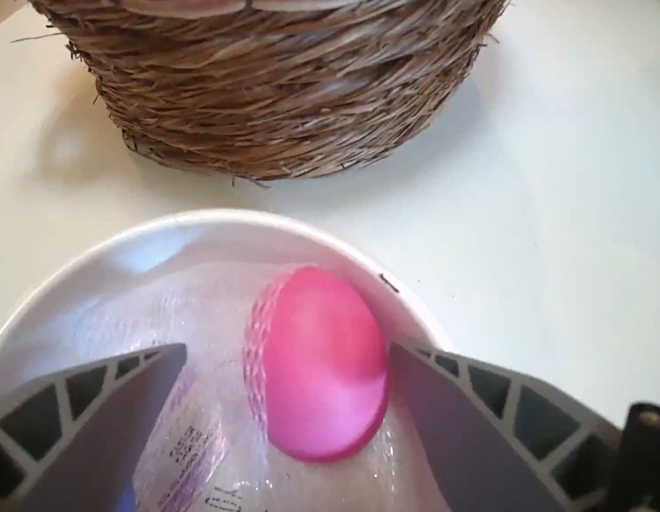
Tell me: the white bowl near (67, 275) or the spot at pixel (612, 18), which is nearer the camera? white bowl near (67, 275)
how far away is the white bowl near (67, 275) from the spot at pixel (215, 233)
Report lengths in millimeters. 47
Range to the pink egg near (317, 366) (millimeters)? 116
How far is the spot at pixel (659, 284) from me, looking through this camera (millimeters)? 181
